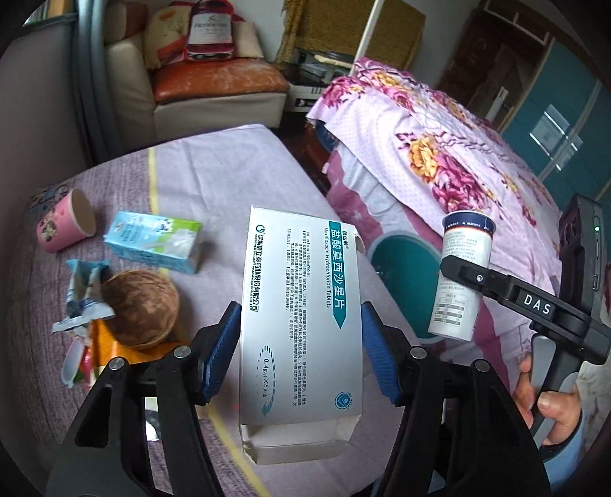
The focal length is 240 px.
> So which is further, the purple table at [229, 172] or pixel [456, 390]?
The purple table at [229, 172].
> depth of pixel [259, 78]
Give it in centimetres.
87.6 centimetres.
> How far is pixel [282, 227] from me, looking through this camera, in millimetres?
121 millimetres.
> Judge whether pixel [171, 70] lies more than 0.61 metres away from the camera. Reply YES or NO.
YES.
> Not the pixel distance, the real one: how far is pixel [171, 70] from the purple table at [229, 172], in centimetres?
100.3 centimetres.
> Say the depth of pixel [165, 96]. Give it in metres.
0.713 metres.
